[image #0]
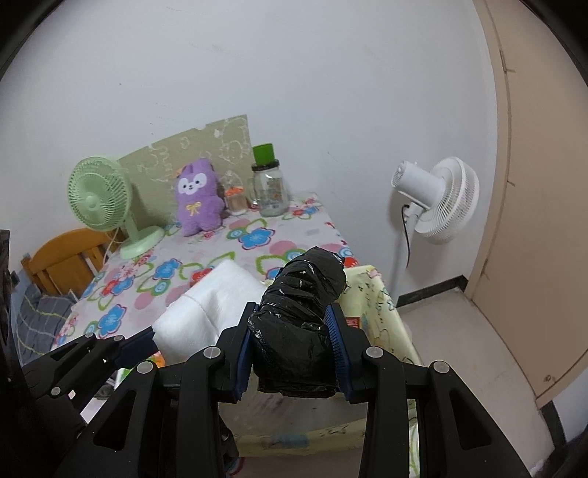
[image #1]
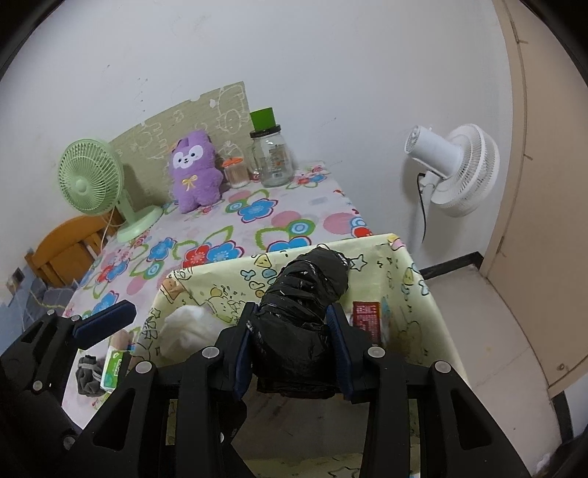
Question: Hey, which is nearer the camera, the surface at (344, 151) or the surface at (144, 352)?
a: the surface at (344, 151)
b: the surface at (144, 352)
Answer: b: the surface at (144, 352)

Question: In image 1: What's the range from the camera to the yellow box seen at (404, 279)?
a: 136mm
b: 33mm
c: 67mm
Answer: a: 136mm

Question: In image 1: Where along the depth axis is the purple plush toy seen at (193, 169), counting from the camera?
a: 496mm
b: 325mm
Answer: a: 496mm

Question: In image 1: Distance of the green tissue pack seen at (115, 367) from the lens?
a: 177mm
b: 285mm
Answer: a: 177mm

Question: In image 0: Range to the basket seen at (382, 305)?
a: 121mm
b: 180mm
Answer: b: 180mm

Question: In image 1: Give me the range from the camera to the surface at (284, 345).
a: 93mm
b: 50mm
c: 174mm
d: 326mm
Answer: a: 93mm

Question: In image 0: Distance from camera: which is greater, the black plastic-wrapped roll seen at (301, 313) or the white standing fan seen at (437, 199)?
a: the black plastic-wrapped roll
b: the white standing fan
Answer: b: the white standing fan

